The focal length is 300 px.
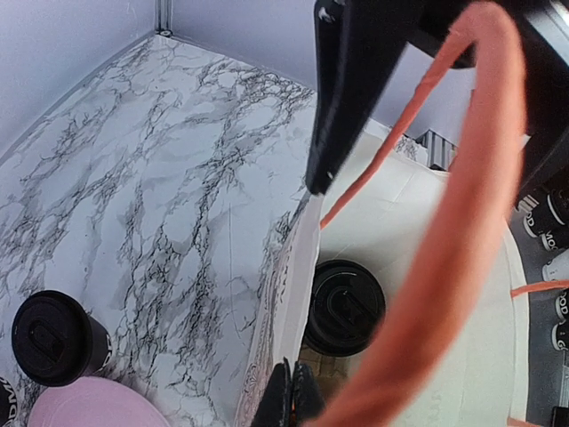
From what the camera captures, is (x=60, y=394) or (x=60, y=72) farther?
(x=60, y=72)

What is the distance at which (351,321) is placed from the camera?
24.7 centimetres

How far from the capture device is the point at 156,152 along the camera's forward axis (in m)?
0.435

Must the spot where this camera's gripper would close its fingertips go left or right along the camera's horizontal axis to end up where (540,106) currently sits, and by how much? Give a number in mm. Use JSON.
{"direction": "right", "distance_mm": 84}

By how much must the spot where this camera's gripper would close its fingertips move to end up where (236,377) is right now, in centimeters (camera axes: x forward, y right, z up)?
(22.6, -6.4, -13.4)

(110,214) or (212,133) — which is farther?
(212,133)

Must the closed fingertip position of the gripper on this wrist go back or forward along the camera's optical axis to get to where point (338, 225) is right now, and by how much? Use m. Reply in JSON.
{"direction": "forward", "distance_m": 0.155}

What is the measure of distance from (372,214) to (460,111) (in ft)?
1.700

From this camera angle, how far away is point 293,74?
61.8 cm

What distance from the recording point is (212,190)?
42.7cm

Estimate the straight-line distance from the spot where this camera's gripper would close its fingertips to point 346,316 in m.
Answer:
0.164

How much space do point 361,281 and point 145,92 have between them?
0.505 metres

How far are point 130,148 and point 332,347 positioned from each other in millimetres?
414

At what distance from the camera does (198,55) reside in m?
0.573

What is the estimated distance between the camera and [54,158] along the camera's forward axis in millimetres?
384

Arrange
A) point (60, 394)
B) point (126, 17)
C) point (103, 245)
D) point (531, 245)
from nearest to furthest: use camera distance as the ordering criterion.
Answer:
point (60, 394) → point (103, 245) → point (126, 17) → point (531, 245)

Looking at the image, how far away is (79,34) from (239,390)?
0.675 m

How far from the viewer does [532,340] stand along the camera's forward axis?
43.9 centimetres

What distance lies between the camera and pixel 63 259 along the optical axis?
0.324 m

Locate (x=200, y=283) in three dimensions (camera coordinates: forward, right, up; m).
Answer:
(0.361, -0.113, -0.080)

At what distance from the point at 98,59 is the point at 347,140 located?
0.678 metres

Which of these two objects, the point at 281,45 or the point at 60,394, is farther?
the point at 281,45

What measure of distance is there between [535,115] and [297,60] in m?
0.650

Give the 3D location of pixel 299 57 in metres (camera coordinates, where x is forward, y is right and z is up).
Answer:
(0.621, 0.021, 0.372)

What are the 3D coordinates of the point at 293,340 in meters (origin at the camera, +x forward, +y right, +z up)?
(0.107, 0.001, -0.045)

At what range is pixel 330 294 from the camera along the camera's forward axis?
0.250 meters

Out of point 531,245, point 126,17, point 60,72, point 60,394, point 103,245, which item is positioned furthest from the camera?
point 531,245
